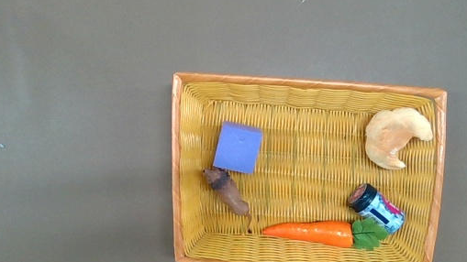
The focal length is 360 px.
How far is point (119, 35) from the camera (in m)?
0.55
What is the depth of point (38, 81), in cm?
56.5
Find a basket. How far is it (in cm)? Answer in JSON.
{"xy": [312, 161], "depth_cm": 57.2}
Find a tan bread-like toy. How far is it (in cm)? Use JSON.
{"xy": [392, 129], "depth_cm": 51.1}
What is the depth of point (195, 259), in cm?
53.3
